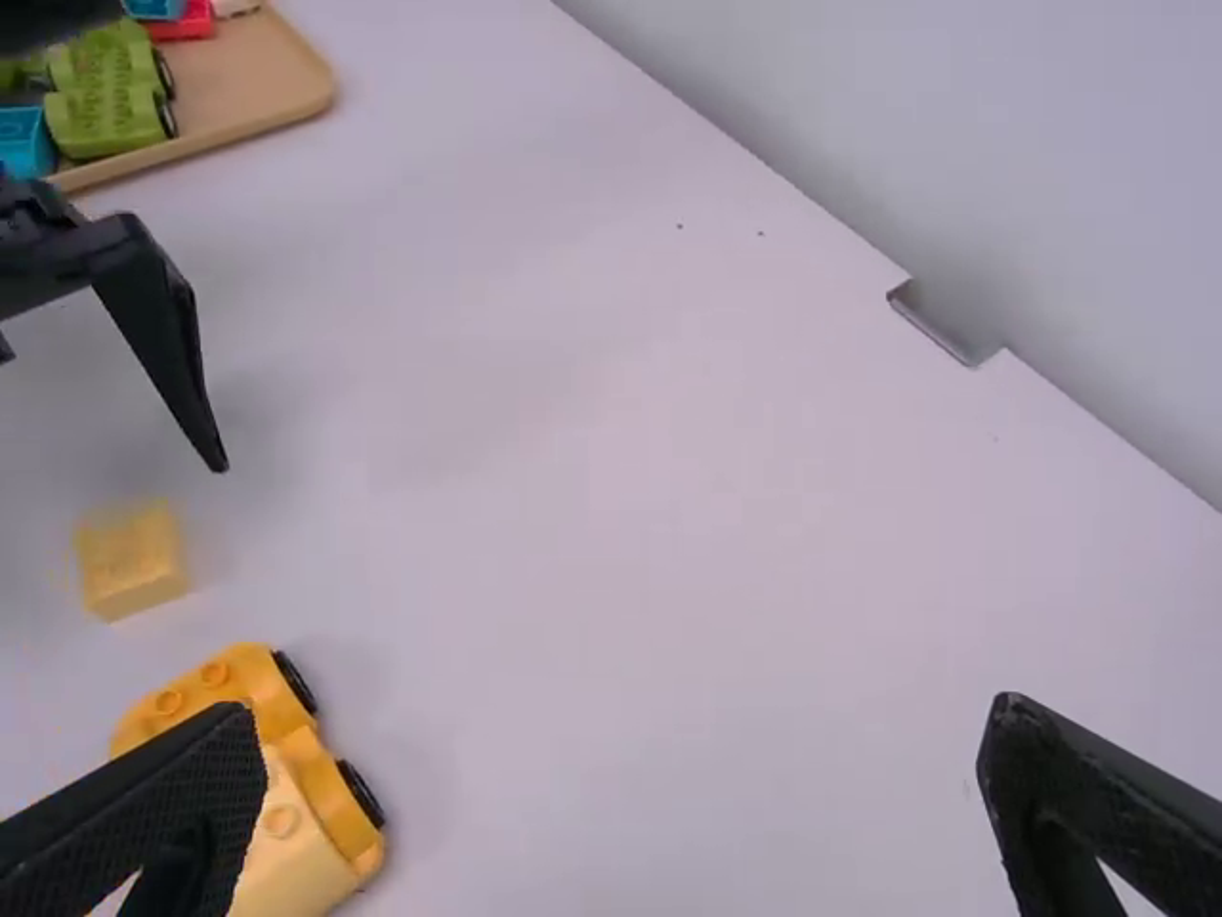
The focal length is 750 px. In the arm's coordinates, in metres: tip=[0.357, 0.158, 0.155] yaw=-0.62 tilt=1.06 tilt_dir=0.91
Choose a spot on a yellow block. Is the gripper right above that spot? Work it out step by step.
Yellow block: at (128, 553)
Where the gripper would land: (573, 895)
Gap right in the image ≈ -0.179 m
Gap up in the image ≈ 0.113 m
Image right, in the arm's axes = (cos(yaw), sin(yaw)) = (cos(-0.62), sin(-0.62)) = (0.814, -0.581)
Image up, in the arm's axes = (-sin(yaw), cos(yaw)) = (0.581, 0.814)
Move = gap right * image right + gap up * image up = -0.179 * (0.814, -0.581) + 0.113 * (0.581, 0.814) = (-0.080, 0.196) m
Goal = tip + move = (0.357, 0.158) + (-0.080, 0.196) = (0.277, 0.354) m
Distance to move = sqrt((-0.080)^2 + 0.196^2) = 0.212 m
Lined up (within 0.02 m)? 0.212 >= 0.02, so no
